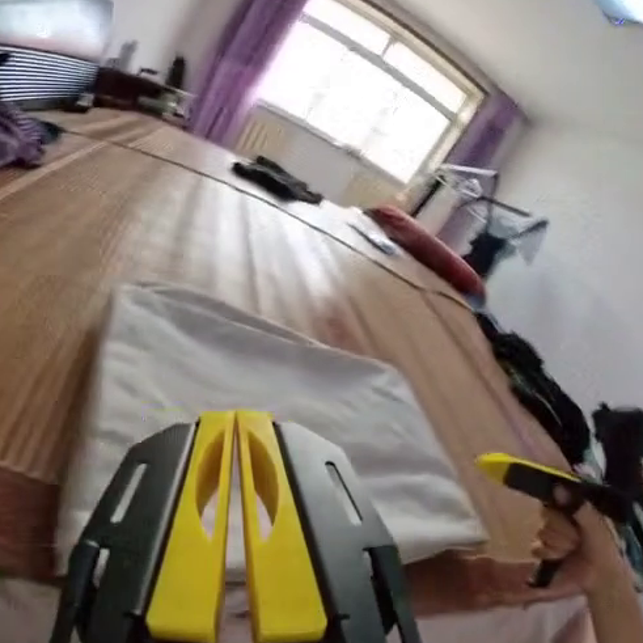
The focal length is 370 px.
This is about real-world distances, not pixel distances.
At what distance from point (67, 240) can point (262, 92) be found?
15.299 feet

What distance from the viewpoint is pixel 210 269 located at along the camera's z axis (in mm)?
625

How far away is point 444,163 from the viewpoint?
4.70 m

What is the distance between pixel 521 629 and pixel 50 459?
64.2 centimetres

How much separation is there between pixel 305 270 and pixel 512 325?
10.810 feet

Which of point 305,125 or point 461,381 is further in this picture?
point 305,125

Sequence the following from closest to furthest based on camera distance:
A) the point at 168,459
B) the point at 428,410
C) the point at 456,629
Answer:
the point at 168,459 < the point at 456,629 < the point at 428,410

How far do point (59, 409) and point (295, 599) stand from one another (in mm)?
278

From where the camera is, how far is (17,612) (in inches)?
4.89

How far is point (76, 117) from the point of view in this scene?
1.22m

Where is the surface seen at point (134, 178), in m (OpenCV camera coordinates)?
(-0.428, -0.370, 0.812)

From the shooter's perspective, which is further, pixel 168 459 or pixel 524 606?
pixel 524 606

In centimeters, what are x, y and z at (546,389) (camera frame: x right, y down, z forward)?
(82.7, 19.6, 123.6)

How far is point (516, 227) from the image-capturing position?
11.723ft

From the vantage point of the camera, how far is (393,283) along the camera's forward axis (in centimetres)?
134.8

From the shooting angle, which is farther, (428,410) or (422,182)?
(422,182)

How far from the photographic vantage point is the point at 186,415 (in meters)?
0.29

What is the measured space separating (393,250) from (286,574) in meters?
1.84

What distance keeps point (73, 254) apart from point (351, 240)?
121.3cm

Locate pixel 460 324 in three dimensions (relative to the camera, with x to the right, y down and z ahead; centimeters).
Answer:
(53.0, -0.7, 140.8)

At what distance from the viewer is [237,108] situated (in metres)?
4.02

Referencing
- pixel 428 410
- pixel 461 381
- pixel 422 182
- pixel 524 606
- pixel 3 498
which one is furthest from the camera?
pixel 422 182

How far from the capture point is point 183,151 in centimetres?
136.8
